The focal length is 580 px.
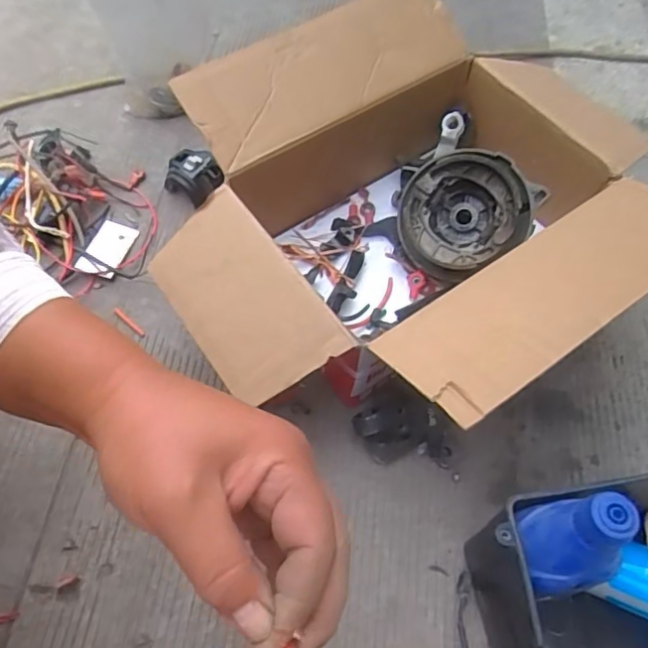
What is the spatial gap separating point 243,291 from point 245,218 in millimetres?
68

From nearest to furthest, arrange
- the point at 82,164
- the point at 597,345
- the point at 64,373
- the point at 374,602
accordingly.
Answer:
the point at 64,373
the point at 374,602
the point at 597,345
the point at 82,164

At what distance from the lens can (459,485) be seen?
523 millimetres

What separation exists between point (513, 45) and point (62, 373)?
876mm

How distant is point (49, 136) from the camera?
0.682m

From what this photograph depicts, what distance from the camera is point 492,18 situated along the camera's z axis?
921 millimetres

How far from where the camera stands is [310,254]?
61.5 centimetres

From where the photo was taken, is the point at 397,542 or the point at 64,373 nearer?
the point at 64,373

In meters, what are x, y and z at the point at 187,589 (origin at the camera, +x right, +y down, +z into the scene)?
(-0.112, 0.216, 0.466)

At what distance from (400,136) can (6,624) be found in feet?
2.054

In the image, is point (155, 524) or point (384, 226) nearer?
point (155, 524)

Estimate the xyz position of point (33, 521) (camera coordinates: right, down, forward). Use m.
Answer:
(-0.249, 0.169, 0.488)

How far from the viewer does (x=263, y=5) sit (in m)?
0.948

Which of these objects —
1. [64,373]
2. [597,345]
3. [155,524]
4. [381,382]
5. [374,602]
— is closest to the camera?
[155,524]

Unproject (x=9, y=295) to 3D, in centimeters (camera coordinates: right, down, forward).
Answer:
(-13.5, -1.2, 24.5)

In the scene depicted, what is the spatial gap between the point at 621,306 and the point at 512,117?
28.1cm

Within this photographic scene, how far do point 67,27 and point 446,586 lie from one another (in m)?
0.916

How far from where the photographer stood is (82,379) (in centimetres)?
23.4

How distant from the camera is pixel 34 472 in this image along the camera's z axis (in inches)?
19.95

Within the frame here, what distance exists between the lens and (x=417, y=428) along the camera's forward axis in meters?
0.512

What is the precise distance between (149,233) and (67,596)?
1.240ft

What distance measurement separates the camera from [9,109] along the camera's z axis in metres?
0.759
